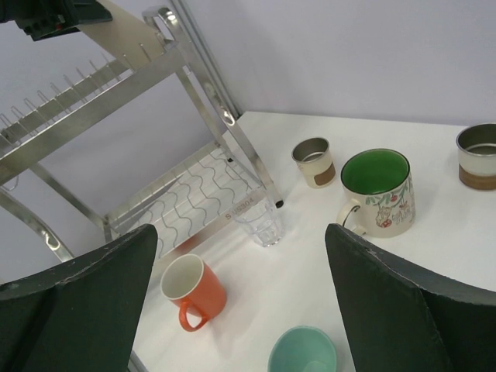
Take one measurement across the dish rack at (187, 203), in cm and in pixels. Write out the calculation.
Real size ≈ 39.0 cm
Edges: (22, 220), (224, 101)
Size in pixels = √((224 - 22)² + (220 - 101)²) = 234 px
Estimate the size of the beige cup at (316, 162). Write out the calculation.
Real size ≈ 10.4 cm
Edges: (305, 140), (327, 184)
Size in pixels = √((327 - 305)² + (184 - 140)²) = 49 px
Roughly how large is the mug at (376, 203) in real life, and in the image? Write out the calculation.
Real size ≈ 14.3 cm
Edges: (374, 236), (382, 149)
Size in pixels = √((382 - 374)² + (236 - 149)²) = 87 px
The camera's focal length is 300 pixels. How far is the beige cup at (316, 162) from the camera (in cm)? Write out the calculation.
Depth = focal length × real size / size in pixels = 300 × 10.4 / 49 = 63.7 cm
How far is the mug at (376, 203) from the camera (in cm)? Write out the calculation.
Depth = focal length × real size / size in pixels = 300 × 14.3 / 87 = 49.3 cm
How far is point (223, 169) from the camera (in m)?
0.759
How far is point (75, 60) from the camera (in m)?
0.719
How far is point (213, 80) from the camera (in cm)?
97.4
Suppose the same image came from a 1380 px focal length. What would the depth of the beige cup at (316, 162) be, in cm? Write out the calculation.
Depth = focal length × real size / size in pixels = 1380 × 10.4 / 49 = 292.9 cm
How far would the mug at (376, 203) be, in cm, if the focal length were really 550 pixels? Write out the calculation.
Depth = focal length × real size / size in pixels = 550 × 14.3 / 87 = 90.4 cm
